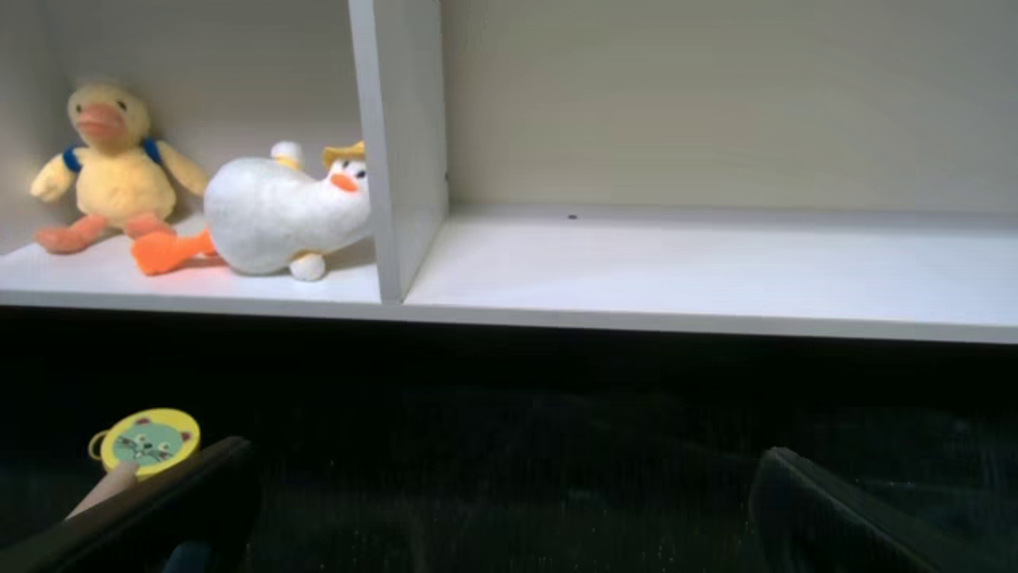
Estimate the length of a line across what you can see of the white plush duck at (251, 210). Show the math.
Actual size ≈ 7.3 cm
Endpoints: (251, 158), (251, 272)
Apparent size = 272 - 158 = 114 px
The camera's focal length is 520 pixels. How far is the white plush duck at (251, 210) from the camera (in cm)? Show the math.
Distance = focal length × actual size / apparent size = 520 × 7.3 / 114 = 33.3 cm
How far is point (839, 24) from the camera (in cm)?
37.8
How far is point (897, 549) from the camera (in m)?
0.064
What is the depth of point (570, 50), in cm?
39.9
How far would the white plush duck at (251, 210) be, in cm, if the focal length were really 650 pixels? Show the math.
Distance = focal length × actual size / apparent size = 650 × 7.3 / 114 = 41.6 cm
